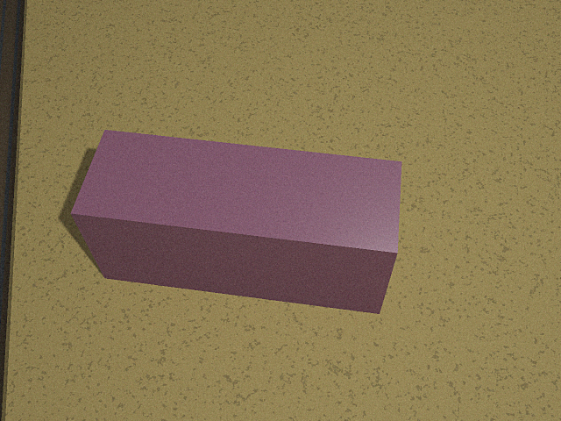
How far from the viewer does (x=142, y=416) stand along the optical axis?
0.190 meters

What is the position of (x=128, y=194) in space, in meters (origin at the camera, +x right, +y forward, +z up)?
(-0.046, 0.186, 0.005)

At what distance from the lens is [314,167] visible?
0.629 ft

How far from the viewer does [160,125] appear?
10.12 inches

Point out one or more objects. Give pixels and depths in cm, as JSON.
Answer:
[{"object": "block", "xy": [242, 219], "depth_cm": 18.1}]

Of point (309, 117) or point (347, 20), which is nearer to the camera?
point (309, 117)

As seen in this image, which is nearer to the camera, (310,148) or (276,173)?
(276,173)

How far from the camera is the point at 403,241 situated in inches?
8.82

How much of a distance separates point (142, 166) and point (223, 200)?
2.9 cm

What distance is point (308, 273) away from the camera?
191 millimetres

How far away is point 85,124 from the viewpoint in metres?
0.258

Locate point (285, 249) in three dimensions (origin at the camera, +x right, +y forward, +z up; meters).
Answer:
(0.001, 0.182, -0.012)

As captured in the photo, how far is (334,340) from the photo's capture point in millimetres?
203

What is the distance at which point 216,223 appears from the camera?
0.180 meters

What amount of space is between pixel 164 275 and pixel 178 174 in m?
0.038

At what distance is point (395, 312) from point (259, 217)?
2.45 inches

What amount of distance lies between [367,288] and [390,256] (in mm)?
22

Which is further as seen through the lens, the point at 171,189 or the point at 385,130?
the point at 385,130
